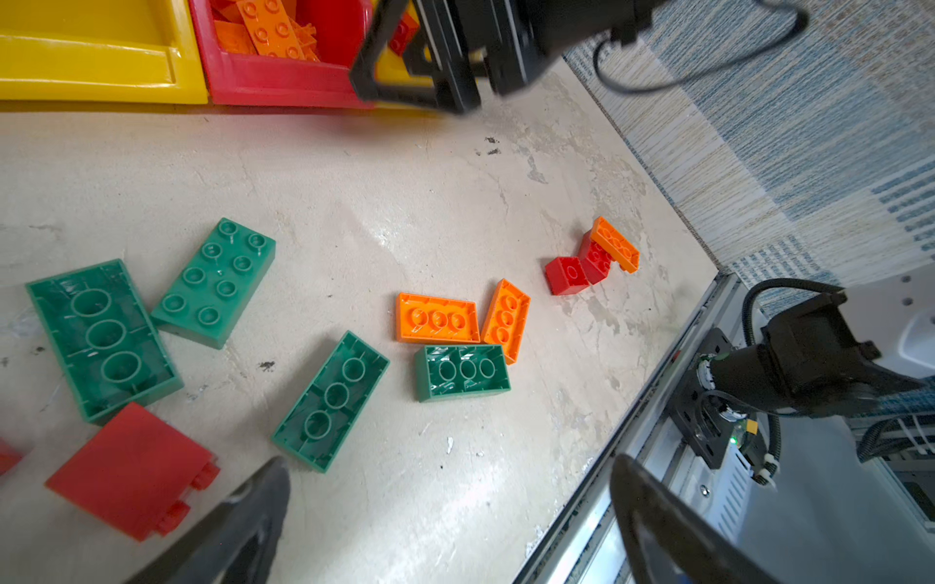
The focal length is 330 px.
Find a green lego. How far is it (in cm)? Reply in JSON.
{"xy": [313, 430], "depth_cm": 17.1}
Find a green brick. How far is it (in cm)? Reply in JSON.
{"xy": [202, 305], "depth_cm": 17.1}
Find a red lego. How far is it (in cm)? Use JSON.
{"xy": [128, 475], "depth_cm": 12.6}
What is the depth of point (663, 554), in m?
0.08
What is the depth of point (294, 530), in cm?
16.5
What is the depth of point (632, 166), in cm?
58.1
